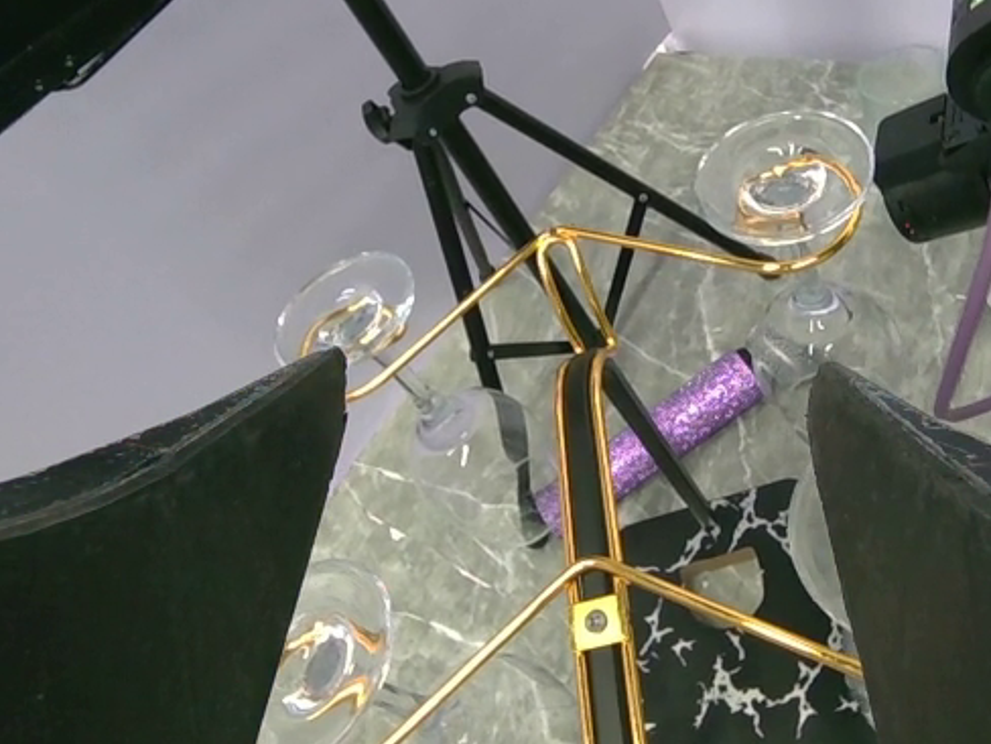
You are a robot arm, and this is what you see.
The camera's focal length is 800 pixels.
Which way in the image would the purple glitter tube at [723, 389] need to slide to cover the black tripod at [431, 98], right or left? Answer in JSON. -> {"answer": "left"}
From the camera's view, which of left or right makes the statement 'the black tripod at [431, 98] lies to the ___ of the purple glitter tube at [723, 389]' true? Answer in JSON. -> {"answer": "left"}
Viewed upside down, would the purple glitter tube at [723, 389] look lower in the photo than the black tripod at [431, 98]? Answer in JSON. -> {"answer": "no"}
